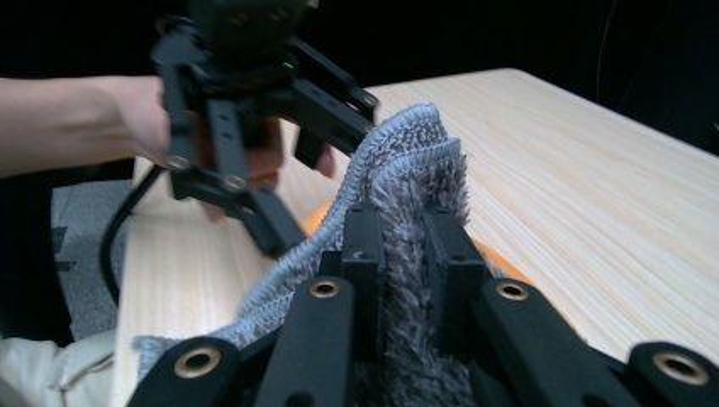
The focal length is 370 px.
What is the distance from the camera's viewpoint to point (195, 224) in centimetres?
31.4

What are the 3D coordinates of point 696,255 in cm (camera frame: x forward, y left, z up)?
(29.0, -26.7, -4.1)

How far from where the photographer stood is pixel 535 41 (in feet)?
4.059

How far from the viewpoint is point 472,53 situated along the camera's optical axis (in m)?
1.098

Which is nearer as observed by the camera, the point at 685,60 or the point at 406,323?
the point at 406,323

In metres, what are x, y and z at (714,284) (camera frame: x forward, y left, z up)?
(0.268, -0.259, -0.059)

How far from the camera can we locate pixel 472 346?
0.070 meters

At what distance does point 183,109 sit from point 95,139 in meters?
0.162

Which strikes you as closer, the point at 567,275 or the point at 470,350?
the point at 470,350

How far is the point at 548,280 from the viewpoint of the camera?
268mm

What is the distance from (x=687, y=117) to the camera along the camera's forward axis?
1261mm

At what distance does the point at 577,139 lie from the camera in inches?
17.32

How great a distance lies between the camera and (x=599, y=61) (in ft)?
4.438

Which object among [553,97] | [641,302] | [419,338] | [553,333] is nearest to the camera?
[553,333]

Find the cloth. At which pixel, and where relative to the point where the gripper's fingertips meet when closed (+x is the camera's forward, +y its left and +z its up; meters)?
(407, 170), offset (-0.026, -0.003, 0.014)

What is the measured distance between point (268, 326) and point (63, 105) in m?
0.266

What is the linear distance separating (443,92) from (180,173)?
0.481m

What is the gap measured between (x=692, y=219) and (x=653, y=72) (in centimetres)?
126.6
